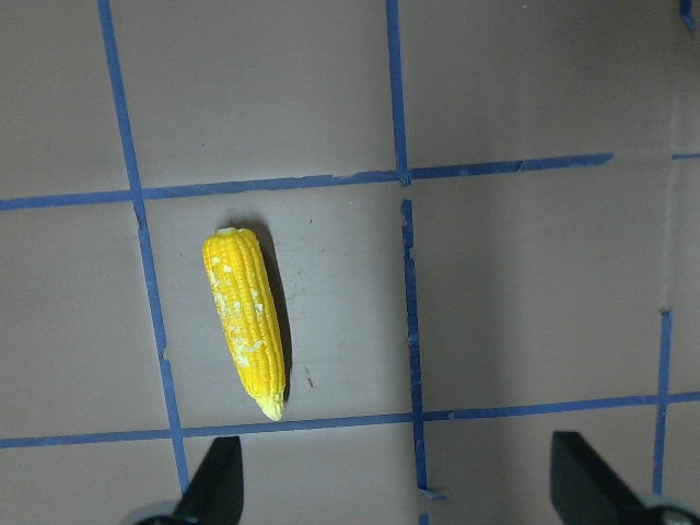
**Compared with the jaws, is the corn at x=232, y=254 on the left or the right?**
The corn at x=232, y=254? left.

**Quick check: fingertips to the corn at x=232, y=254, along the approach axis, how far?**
Estimated 26.2 cm.

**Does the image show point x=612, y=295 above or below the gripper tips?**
Point x=612, y=295 appears above the gripper tips in the image.

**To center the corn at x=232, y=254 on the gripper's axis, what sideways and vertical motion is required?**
Go 11.4 cm left and 3.6 cm up.

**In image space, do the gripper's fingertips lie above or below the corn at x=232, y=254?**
The gripper's fingertips appear below the corn at x=232, y=254 in the picture.

